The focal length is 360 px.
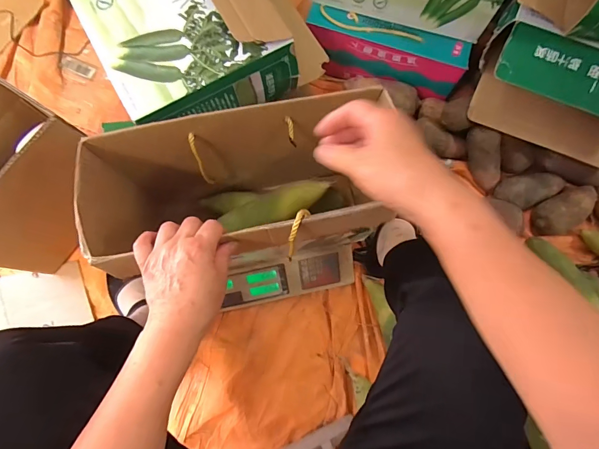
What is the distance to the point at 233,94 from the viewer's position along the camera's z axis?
0.579 meters

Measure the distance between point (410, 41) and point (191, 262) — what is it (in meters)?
0.650

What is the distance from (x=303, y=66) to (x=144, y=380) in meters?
0.612

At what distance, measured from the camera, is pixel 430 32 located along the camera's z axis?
0.728 meters

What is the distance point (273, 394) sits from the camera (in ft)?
2.241

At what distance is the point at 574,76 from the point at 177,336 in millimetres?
708

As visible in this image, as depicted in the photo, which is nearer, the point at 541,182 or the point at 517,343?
the point at 517,343

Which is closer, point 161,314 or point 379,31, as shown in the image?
point 161,314

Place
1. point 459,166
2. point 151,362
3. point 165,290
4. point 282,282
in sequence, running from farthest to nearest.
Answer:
point 459,166 > point 282,282 > point 165,290 > point 151,362

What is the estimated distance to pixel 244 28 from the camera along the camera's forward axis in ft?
1.704

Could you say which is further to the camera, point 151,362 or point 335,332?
point 335,332

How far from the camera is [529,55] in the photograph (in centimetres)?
60.2

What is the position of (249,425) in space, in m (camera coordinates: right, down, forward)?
(-0.091, 0.364, 0.659)

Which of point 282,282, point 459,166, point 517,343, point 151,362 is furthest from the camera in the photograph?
point 459,166

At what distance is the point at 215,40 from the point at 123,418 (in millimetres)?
505

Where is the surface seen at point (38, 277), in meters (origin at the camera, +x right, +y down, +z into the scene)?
(-0.529, 0.108, 0.738)

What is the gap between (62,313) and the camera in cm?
73.0

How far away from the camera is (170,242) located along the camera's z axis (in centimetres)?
36.1

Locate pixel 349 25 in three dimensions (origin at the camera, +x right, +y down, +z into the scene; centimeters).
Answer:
(10.1, -40.5, 73.9)

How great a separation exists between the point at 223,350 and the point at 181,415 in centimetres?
14.0

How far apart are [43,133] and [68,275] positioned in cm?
34.7

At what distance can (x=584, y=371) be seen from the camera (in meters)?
0.210

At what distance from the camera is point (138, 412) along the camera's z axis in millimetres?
288
